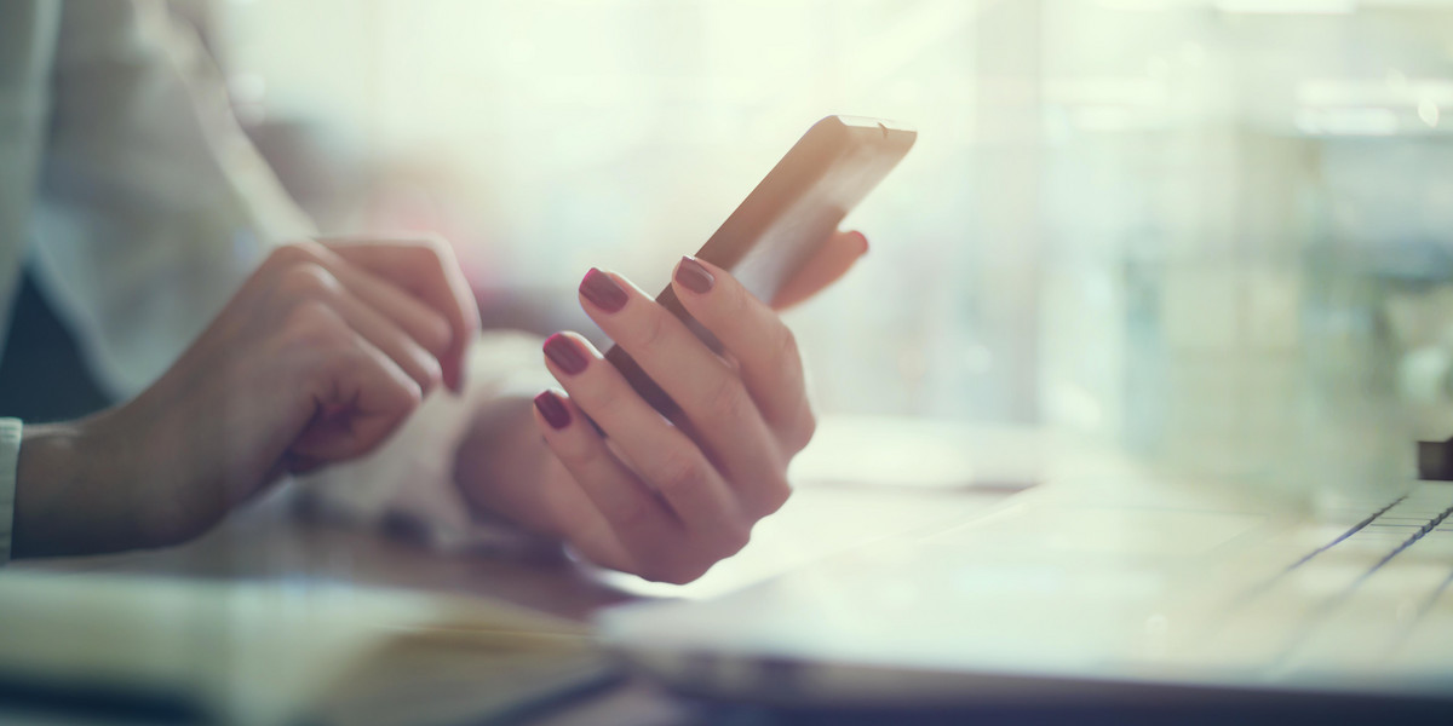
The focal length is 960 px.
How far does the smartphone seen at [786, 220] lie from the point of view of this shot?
Relative to the camera, the smartphone seen at [786, 220] sits at a depth of 0.335 meters.
